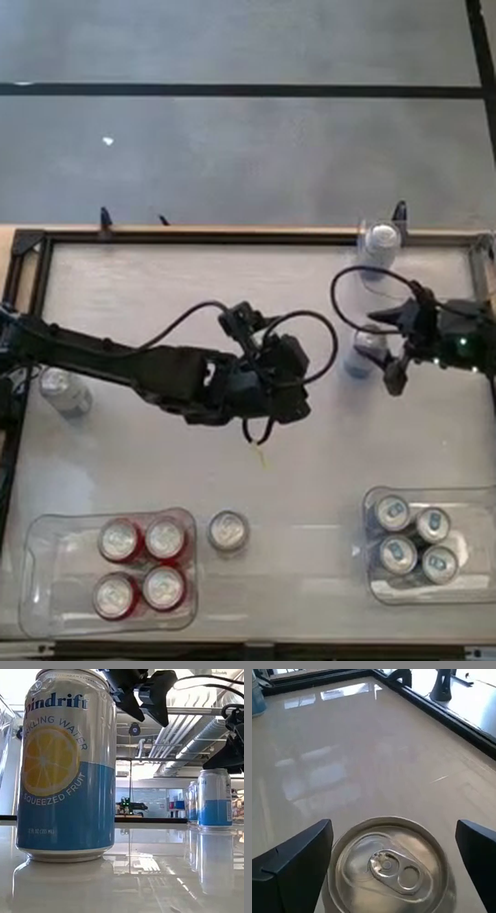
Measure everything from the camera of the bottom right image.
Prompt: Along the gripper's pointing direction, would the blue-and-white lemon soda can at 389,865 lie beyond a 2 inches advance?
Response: yes

